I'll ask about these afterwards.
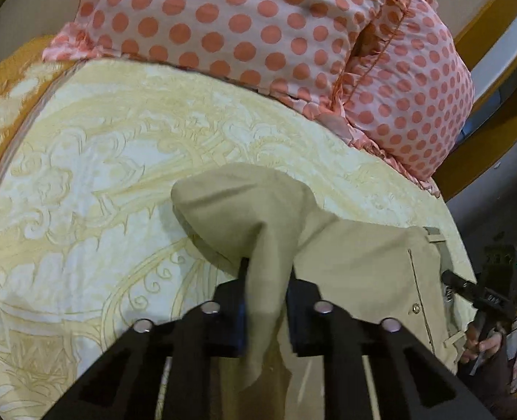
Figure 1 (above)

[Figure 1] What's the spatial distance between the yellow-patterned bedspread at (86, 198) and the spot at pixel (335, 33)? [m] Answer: 0.373
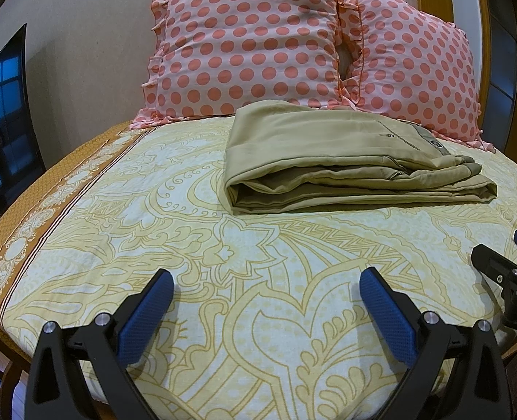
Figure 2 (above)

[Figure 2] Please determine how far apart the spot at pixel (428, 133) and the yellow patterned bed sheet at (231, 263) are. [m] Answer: 0.380
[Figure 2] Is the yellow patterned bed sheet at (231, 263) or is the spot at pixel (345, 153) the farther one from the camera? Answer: spot at pixel (345, 153)
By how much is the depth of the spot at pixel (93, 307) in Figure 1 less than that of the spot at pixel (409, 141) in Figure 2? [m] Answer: 0.166
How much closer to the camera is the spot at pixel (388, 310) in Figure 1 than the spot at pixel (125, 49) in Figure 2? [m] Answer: 0.276
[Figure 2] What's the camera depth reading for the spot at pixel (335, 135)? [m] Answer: 0.251
